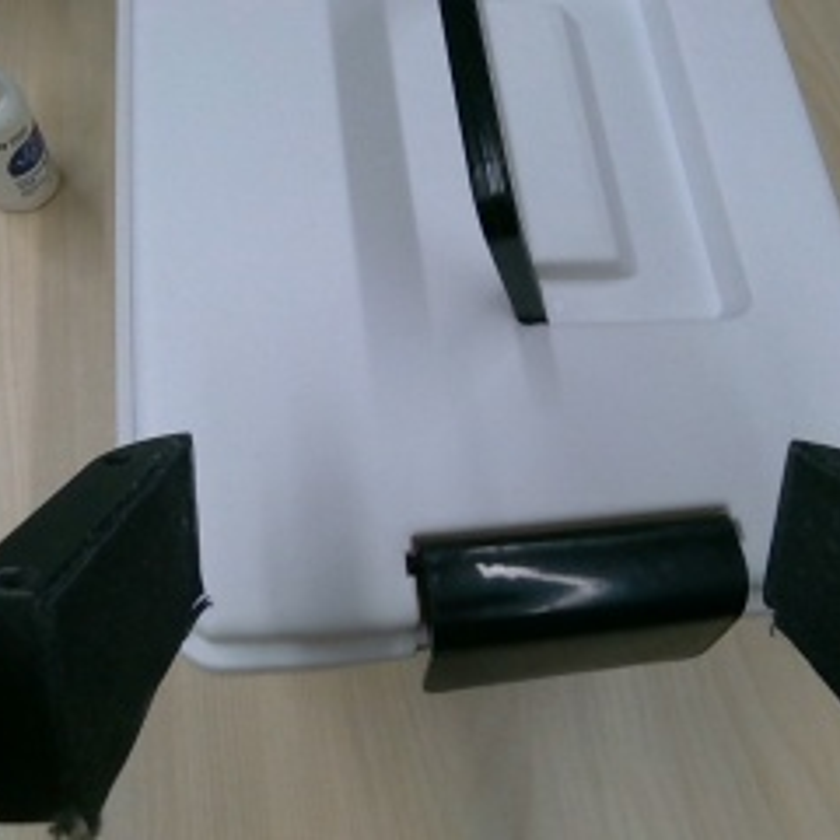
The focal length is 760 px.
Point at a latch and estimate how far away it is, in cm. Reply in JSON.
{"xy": [575, 596], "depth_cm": 14.9}
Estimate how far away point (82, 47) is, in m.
0.341
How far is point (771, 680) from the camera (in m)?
0.302
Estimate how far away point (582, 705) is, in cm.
28.8
